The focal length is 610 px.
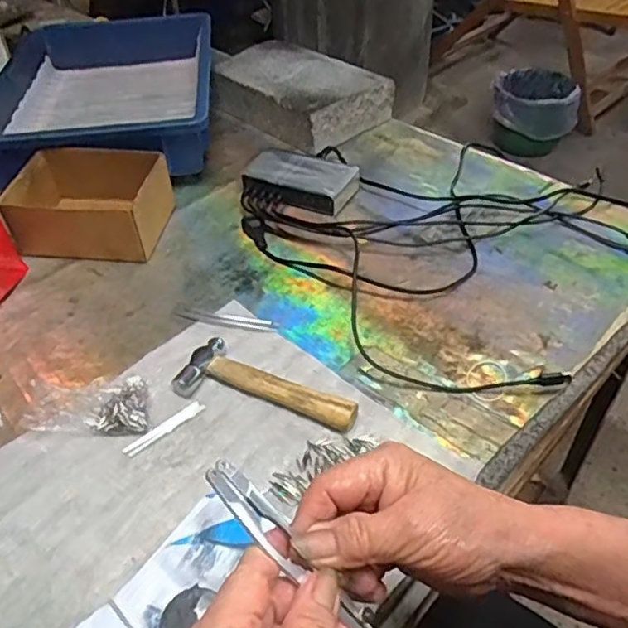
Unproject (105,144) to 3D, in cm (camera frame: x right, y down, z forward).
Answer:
(-23.4, -19.0, 68.9)

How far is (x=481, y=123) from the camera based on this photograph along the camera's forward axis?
6.129 feet

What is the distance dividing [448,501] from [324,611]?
0.236 ft

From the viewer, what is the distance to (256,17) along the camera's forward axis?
6.716ft

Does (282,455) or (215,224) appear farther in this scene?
(215,224)

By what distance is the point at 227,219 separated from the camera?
0.699 m

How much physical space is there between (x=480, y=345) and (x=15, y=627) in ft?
1.368

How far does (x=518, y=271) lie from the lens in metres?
0.627

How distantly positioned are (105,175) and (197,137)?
11.4 cm

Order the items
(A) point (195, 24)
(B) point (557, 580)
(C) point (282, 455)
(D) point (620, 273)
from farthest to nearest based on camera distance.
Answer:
(A) point (195, 24) > (D) point (620, 273) > (C) point (282, 455) > (B) point (557, 580)

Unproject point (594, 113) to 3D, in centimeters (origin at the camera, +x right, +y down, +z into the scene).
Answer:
(78.4, -56.2, 171.7)

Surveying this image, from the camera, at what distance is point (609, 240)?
64.1cm

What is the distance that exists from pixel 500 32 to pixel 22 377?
6.941ft

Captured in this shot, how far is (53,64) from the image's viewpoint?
3.130ft

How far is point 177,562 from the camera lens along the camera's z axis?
0.383 metres

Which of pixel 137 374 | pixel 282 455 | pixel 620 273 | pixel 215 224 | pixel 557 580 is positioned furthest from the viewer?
pixel 215 224

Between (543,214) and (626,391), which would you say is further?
(626,391)

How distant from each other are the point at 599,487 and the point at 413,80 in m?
1.236

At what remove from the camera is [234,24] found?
2.057 metres

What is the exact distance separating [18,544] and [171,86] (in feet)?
2.286

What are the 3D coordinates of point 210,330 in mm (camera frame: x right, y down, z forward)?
(-98, 15, 579)

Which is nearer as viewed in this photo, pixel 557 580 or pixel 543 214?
pixel 557 580

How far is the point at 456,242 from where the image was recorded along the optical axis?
649 mm
